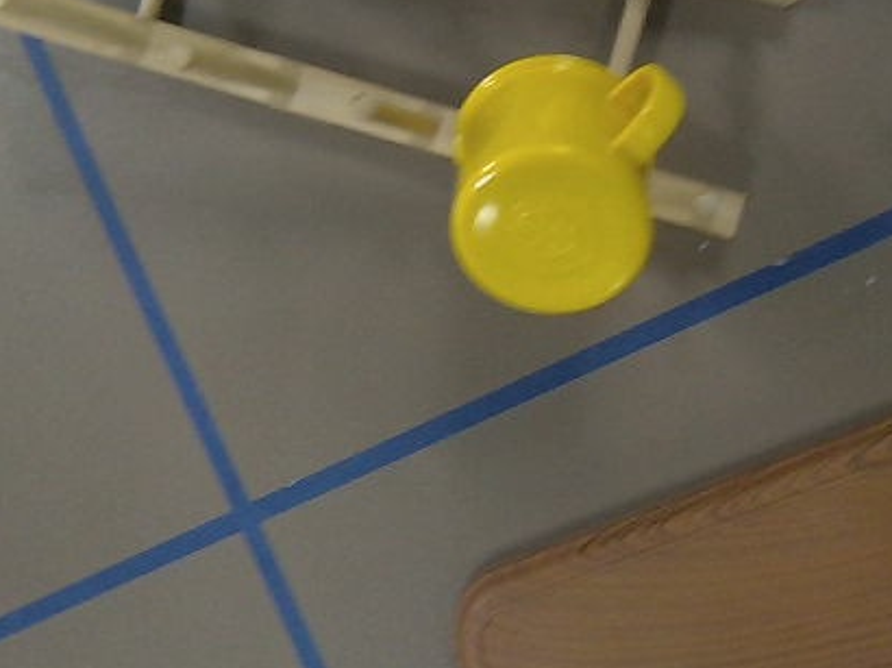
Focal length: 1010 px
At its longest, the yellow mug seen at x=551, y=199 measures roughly 94 millimetres.
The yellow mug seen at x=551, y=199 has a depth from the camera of 324 millimetres.
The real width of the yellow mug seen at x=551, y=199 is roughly 64 millimetres.
